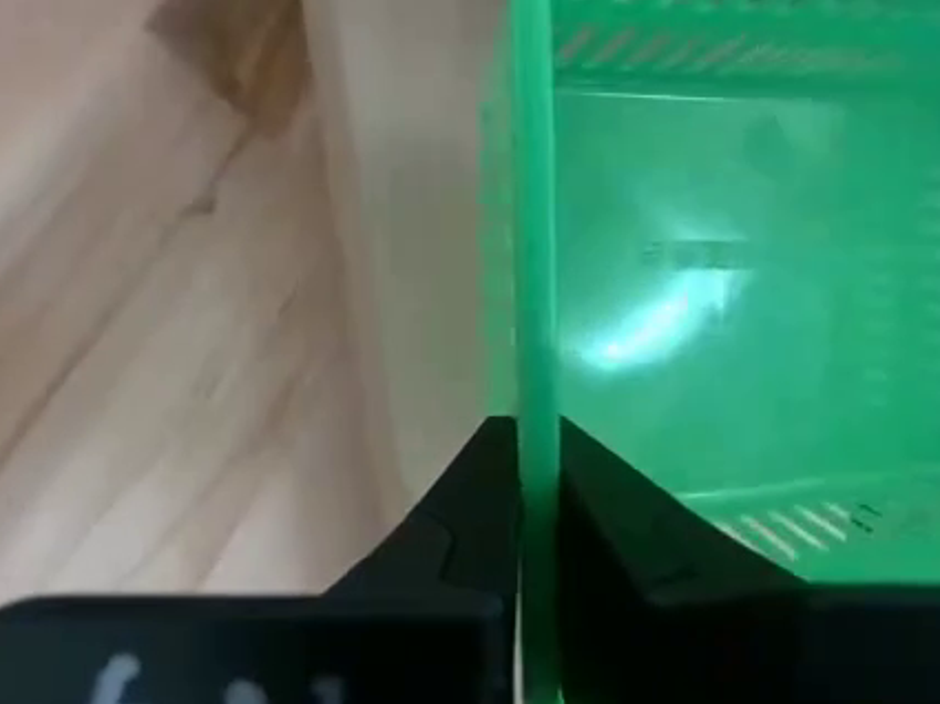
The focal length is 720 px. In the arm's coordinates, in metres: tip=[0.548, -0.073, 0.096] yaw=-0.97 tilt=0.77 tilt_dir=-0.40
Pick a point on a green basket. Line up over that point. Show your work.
Green basket: at (797, 253)
Spot straight below the gripper: (246, 402)
Error right in the picture ~ 0.133 m
Error up in the picture ~ 0.041 m
Picture right, in the arm's axes = (cos(yaw), sin(yaw)) = (cos(-0.97), sin(-0.97)) = (0.565, -0.825)
Picture up, in the arm's axes = (-sin(yaw), cos(yaw)) = (0.825, 0.565)
Move = error right * picture right + error up * picture up = 0.133 * (0.565, -0.825) + 0.041 * (0.825, 0.565) = (0.109, -0.087) m
Target = tip + move = (0.548, -0.073) + (0.109, -0.087) = (0.657, -0.160) m
Length of the move = sqrt(0.109**2 + (-0.087)**2) = 0.139 m
Lined up to begin with (within 0.02 m)? 0.139 >= 0.02, so no
